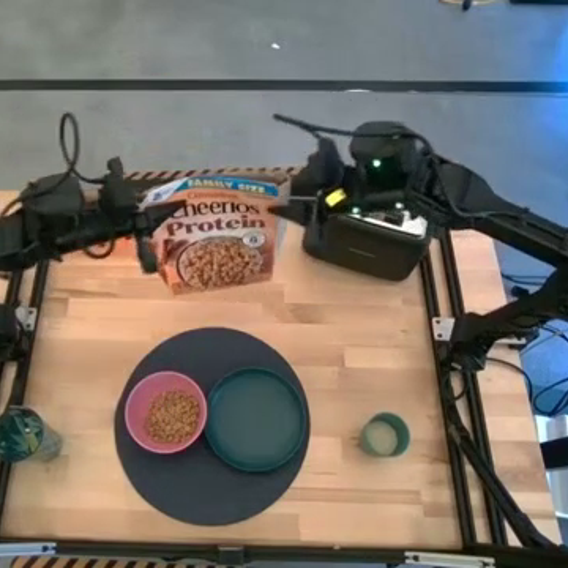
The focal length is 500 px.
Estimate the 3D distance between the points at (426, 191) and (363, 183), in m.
0.081
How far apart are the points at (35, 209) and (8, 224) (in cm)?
8.0
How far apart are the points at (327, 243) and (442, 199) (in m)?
0.157
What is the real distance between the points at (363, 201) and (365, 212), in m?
0.021
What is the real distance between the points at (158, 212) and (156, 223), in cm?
2.6
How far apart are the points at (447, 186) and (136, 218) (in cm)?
42.0
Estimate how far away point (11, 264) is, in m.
0.697
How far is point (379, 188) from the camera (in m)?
0.665
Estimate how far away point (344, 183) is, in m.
0.675
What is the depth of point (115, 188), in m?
0.680
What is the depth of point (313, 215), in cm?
71.3
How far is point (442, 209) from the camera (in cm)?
61.7
